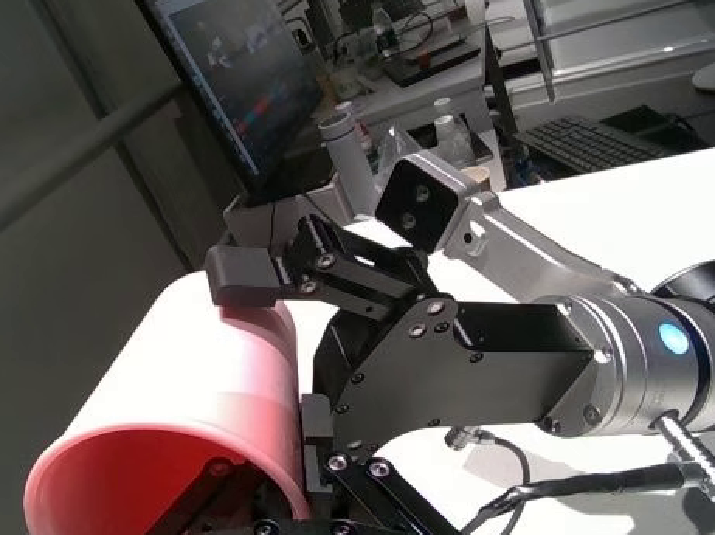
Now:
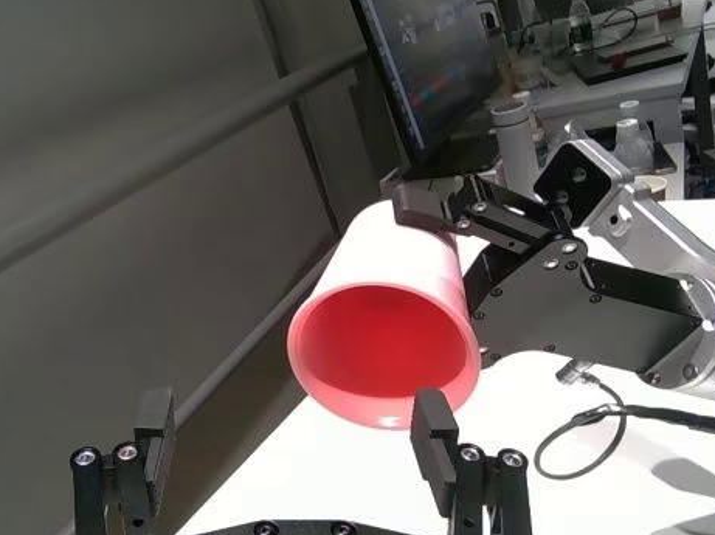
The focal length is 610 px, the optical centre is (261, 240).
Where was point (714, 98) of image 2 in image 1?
[507, 84]
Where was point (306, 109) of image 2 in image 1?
[134, 148]
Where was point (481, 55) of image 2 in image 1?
[300, 71]
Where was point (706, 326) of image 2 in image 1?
[599, 357]
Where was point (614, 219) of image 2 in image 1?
[468, 237]
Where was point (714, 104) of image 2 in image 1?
[508, 89]
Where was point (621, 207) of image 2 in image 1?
[472, 222]
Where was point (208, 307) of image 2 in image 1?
[61, 386]
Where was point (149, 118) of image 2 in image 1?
out of view
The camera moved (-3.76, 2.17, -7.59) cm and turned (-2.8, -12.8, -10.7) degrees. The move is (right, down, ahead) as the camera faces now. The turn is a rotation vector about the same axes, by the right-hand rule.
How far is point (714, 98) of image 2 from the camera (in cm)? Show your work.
Match in image 1: (507, 84)
Lens distortion: small
Without the rotation = (507, 84) rotated by (2.8, 12.8, 10.7) degrees = (722, 98)
Shift in x = 722 - 714 = 8 px, too small to triangulate
Depth by eye ~ 269.0 cm
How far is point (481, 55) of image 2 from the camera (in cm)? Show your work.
Match in image 1: (300, 71)
Lens distortion: small
Without the rotation = (300, 71) rotated by (2.8, 12.8, 10.7) degrees = (478, 54)
Shift in x = 478 - 481 = -3 px, too small to triangulate
Depth by eye ~ 146.3 cm
